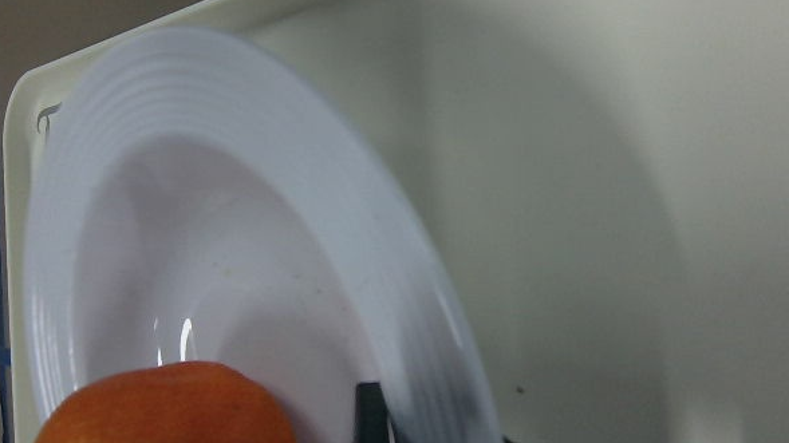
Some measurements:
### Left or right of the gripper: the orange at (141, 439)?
Left

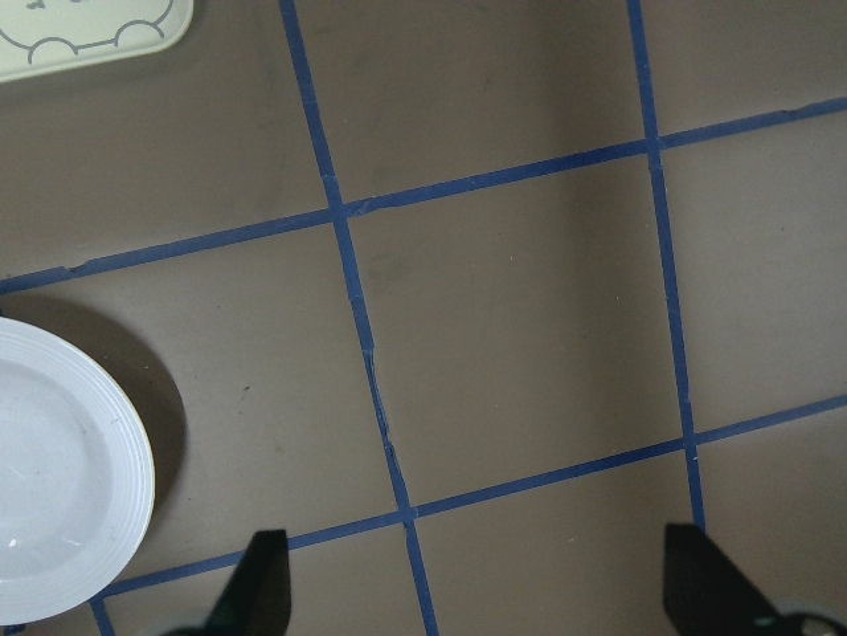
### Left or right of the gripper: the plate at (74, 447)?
Left

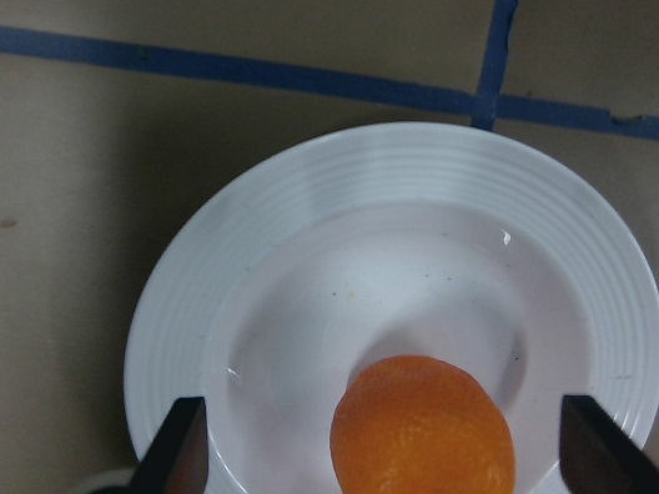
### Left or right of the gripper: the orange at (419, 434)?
Right

